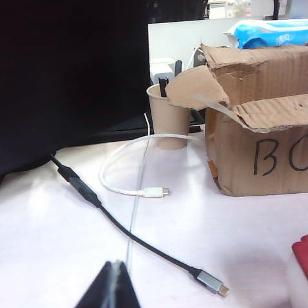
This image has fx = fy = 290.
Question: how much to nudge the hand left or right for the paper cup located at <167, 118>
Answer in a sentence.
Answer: Relative to the jaws, the side-to-side position of the paper cup located at <167, 118> is 4.1 centimeters right.

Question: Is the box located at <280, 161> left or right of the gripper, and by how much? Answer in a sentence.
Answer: Lining my fingers up with the box located at <280, 161> takes a sideways move of 16.6 centimeters right.

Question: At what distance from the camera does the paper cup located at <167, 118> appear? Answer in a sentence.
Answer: The distance from the camera to the paper cup located at <167, 118> is 44.9 centimeters.

